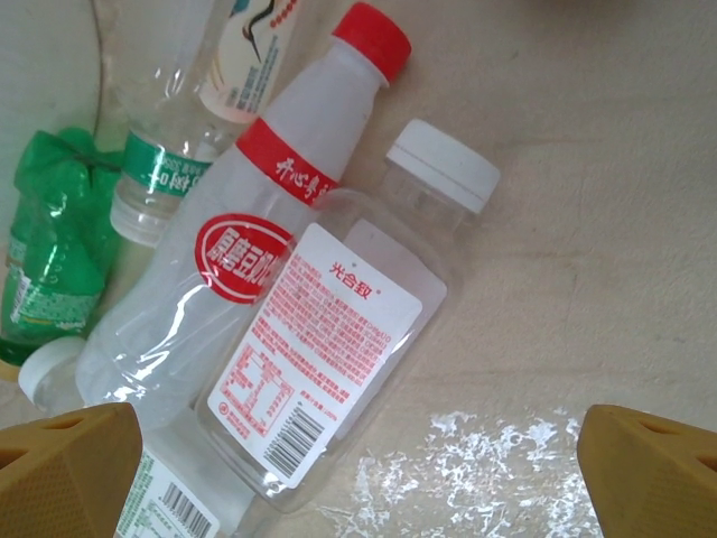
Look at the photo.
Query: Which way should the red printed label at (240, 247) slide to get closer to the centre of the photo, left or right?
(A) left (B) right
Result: (B) right
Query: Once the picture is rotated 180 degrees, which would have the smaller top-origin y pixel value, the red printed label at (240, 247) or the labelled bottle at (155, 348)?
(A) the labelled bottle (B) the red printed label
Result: (A) the labelled bottle
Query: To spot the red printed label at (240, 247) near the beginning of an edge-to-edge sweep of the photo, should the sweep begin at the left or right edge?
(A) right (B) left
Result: (B) left
